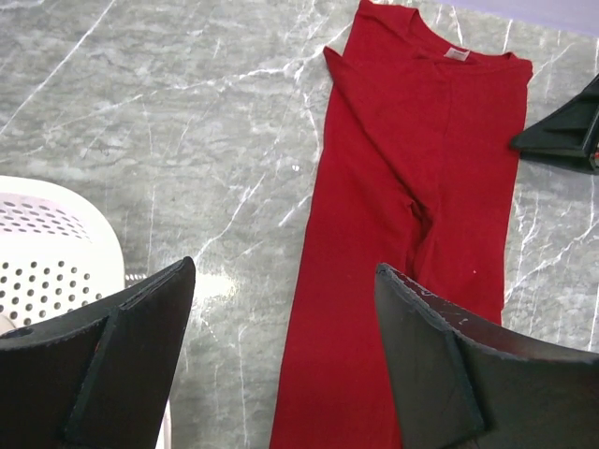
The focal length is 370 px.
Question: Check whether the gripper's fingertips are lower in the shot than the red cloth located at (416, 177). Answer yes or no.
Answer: Yes

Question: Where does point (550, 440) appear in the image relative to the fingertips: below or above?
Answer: Below

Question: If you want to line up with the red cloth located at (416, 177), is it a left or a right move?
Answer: Right

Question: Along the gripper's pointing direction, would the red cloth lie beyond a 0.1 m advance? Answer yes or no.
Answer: Yes

